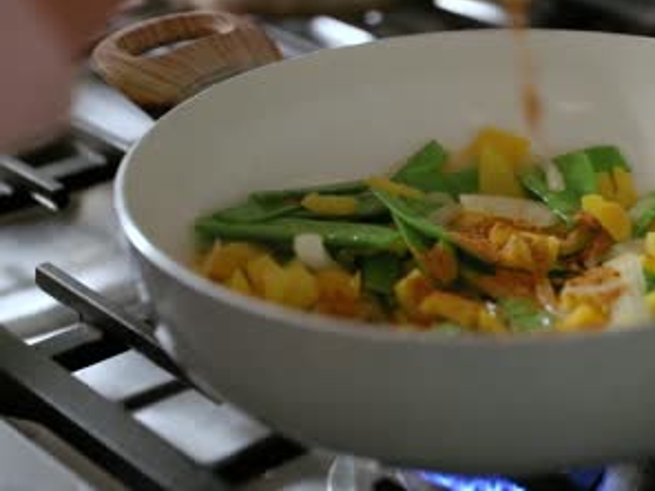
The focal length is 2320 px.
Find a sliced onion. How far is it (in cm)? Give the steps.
Position in the image: (510, 209)
Opposite edges: (461, 197), (556, 217)
Apparent span = sqrt((556 - 461)^2 + (217 - 197)^2) = 97 px
Physical span: about 4.0 cm
Depth = focal length * physical span / apparent span = 2320 * 4.0 / 97 = 95.7 cm
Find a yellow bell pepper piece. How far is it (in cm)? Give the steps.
Position in the image: (501, 147)
Opposite edges: (474, 140), (527, 151)
Apparent span = sqrt((527 - 474)^2 + (151 - 140)^2) = 54 px
Physical span: about 2.3 cm
Depth = focal length * physical span / apparent span = 2320 * 2.3 / 54 = 98.8 cm
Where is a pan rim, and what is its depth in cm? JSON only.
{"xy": [487, 341], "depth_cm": 74.3}
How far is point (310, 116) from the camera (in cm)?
97.4
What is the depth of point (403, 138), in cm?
99.5
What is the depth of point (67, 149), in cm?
110.7
